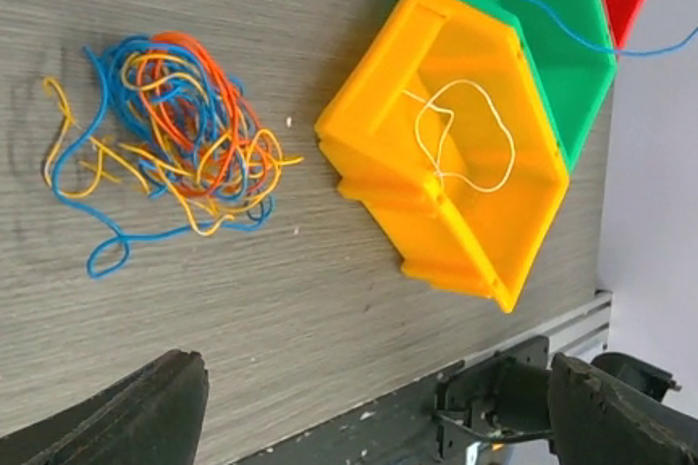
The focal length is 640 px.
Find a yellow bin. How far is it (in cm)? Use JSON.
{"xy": [464, 238], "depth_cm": 37.1}
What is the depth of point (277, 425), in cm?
38.4
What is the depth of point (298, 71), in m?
0.353
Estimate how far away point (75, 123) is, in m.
0.261
